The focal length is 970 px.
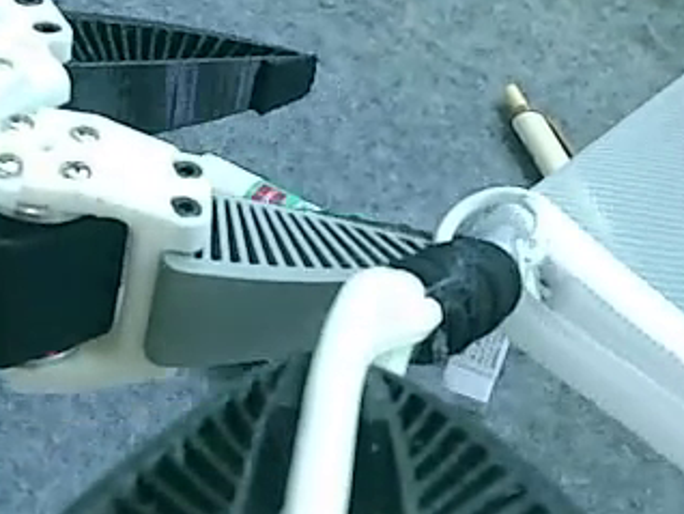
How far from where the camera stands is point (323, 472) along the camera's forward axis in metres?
0.115

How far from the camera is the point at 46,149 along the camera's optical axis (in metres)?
0.157

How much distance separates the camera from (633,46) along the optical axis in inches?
13.51

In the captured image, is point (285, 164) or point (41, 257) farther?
point (285, 164)

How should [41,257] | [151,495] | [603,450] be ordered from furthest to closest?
1. [603,450]
2. [41,257]
3. [151,495]

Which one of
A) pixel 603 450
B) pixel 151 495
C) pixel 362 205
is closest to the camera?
pixel 151 495

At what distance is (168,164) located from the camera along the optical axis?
166 mm

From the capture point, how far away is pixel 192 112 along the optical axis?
21.5cm

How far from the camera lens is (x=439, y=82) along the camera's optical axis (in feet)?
1.126

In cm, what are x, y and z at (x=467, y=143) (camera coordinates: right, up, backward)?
(4.4, 4.0, -33.2)

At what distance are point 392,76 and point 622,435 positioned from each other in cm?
14.7

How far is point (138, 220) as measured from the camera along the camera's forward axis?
0.156 m

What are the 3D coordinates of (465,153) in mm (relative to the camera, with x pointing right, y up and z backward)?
(43, 36, -331)

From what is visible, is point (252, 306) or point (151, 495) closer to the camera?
point (151, 495)

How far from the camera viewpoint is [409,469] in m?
0.107

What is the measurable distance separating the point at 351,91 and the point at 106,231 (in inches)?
7.89

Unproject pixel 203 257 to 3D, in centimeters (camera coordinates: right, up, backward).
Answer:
(-2.3, 0.0, -16.4)

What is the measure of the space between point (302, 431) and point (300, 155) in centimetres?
22.4

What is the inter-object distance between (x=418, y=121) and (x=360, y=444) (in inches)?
9.05

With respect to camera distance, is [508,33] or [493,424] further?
[508,33]

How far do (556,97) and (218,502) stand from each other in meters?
0.264

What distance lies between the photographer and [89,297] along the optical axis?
163mm
